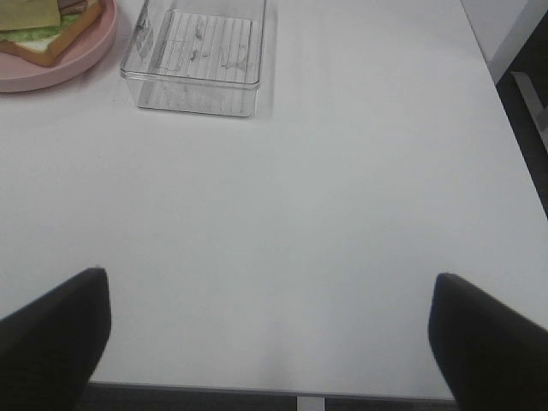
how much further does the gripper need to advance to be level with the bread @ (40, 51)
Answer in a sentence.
Looking down the gripper's axis, the fingertips are behind the bread @ (40, 51) by 36.2 centimetres.
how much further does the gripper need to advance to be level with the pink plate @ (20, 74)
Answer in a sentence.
Looking down the gripper's axis, the fingertips are behind the pink plate @ (20, 74) by 36.1 centimetres.
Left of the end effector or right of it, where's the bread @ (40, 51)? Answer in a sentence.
Relative to the end effector, the bread @ (40, 51) falls on the left.
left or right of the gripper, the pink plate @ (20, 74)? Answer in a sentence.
The side of the gripper that the pink plate @ (20, 74) is on is the left.
